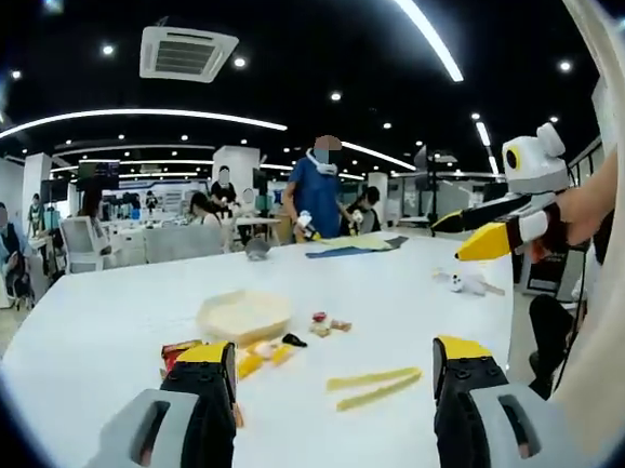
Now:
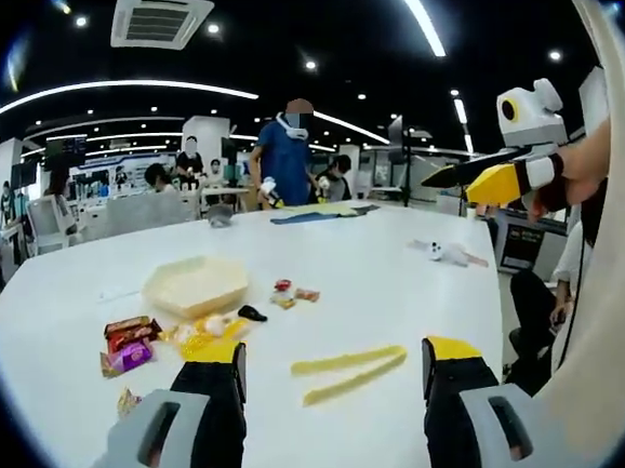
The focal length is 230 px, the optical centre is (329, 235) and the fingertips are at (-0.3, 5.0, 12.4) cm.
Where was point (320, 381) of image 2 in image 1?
[349, 395]
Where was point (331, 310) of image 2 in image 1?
[362, 338]
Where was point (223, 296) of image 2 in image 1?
[271, 326]
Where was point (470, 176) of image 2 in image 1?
[475, 225]
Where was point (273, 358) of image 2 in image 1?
[311, 376]
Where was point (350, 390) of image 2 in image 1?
[372, 402]
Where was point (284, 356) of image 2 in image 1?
[321, 375]
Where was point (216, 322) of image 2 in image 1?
[265, 347]
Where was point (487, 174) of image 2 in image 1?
[480, 233]
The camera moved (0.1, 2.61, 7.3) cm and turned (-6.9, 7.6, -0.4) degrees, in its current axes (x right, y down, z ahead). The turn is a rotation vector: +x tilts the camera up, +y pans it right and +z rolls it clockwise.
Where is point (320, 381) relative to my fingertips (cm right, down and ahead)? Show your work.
Match in image 1: (349, 395)
Lens distortion: too large to triangulate
Depth by eye ≈ 21.3 cm
Right of the camera ≈ -1.0 cm
Down from the camera ≈ 15.9 cm
Offset = (right, down, depth) - fingertips = (-1.0, 15.9, 21.3) - (-0.3, 5.0, 12.4) = (-0.7, 10.9, 8.9) cm
Between the fingers? no
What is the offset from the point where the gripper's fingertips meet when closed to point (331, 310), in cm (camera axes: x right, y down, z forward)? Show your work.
Match in image 1: (362, 338)
Lens distortion: small
Corrected for the turn = (362, 338) rotated by (6.9, -7.6, 0.4) degrees = (330, 306)
Shift in y = 306 - 310 = -4 px, too small to triangulate
Depth by eye ≈ 35.9 cm
Right of the camera ≈ 0.3 cm
Down from the camera ≈ 12.2 cm
Offset = (right, down, depth) - fingertips = (0.3, 12.2, 35.9) - (-0.3, 5.0, 12.4) = (0.6, 7.2, 23.5) cm
Between the fingers? no
